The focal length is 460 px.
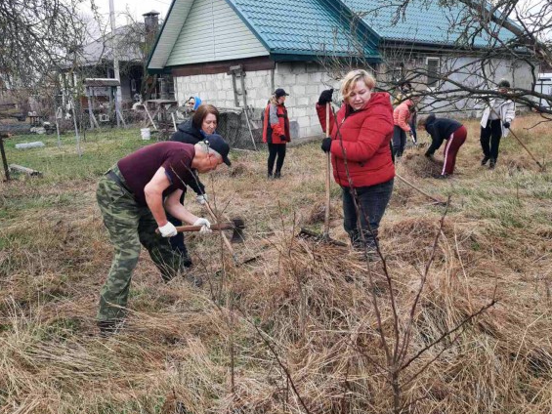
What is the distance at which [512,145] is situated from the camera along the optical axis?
30.7 ft

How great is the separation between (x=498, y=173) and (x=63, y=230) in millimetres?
6149

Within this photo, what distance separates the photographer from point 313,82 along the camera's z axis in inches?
453

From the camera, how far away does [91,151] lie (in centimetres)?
1221

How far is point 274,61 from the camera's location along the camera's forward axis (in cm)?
1063

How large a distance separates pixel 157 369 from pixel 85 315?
954 millimetres

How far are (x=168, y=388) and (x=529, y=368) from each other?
5.38 ft

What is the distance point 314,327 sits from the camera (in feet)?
8.09

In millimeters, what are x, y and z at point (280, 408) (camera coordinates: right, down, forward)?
(19, 810, 1874)

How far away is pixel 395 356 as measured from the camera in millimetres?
1329

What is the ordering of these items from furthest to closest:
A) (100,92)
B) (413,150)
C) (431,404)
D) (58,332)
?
(100,92)
(413,150)
(58,332)
(431,404)

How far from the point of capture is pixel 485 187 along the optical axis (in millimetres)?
6080

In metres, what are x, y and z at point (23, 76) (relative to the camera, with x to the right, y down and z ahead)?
(-2.60, -1.35, 4.63)

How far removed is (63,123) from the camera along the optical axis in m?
19.2

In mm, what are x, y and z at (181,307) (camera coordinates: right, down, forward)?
(-623, 655, 3019)

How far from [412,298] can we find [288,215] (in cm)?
296

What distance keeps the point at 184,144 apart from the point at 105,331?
48.2 inches

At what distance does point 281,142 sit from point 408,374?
577cm

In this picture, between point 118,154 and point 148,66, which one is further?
point 148,66

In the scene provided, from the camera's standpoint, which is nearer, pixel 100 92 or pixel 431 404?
pixel 431 404

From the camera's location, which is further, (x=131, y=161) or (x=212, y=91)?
(x=212, y=91)

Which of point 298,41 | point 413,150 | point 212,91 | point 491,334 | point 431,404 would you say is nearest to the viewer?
point 431,404

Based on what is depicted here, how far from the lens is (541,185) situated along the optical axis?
20.0ft
